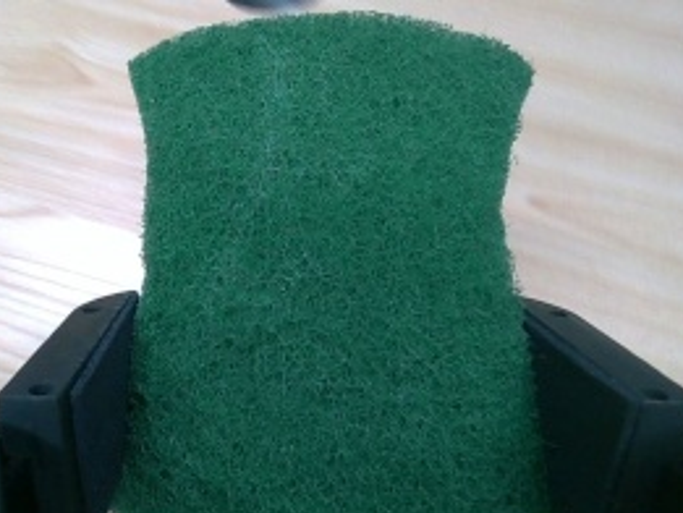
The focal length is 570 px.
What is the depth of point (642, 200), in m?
0.198
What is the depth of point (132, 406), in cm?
8.9
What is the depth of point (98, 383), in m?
0.078
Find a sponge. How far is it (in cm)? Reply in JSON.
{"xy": [336, 456], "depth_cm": 7.8}
